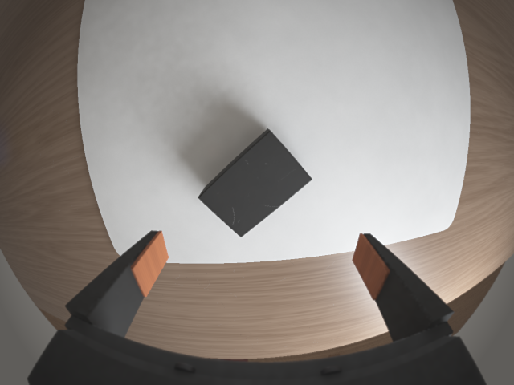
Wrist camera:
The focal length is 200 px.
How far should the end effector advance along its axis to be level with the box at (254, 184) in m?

Close to 0.04 m.

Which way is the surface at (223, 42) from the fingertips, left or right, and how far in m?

Best guess: 0.03 m left.

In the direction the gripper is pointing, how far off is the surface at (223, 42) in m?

Estimated 0.07 m.

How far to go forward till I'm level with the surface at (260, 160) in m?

0.04 m.

